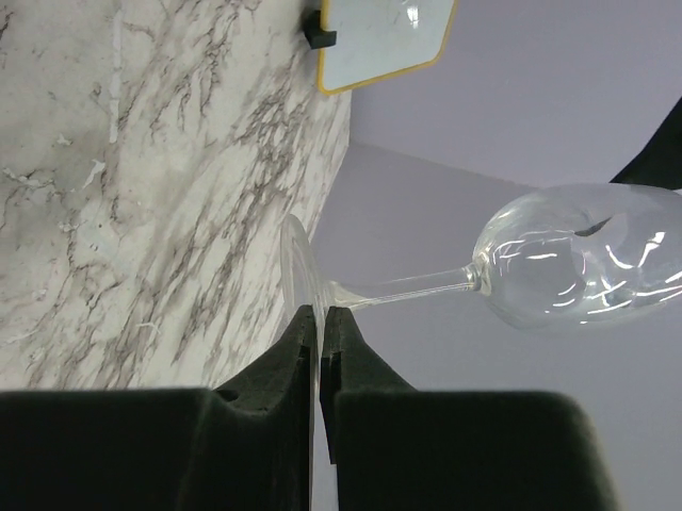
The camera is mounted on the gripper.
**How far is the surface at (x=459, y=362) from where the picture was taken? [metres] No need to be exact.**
0.74

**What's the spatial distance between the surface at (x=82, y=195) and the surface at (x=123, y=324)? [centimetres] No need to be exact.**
10

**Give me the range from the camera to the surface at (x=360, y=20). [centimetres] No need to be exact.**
44

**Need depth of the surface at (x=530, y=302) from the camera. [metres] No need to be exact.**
0.18

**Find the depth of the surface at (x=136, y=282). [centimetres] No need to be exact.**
28

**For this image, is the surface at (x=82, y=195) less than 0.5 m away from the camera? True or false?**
True.

